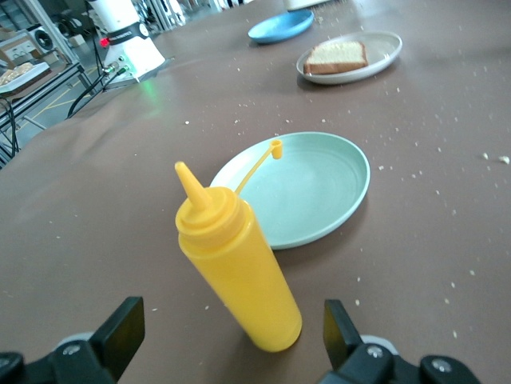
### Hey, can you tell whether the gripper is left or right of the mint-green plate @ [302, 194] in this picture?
left

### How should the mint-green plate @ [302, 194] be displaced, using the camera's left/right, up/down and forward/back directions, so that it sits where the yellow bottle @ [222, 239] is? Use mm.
left: 73 mm, down: 24 mm, back: 214 mm

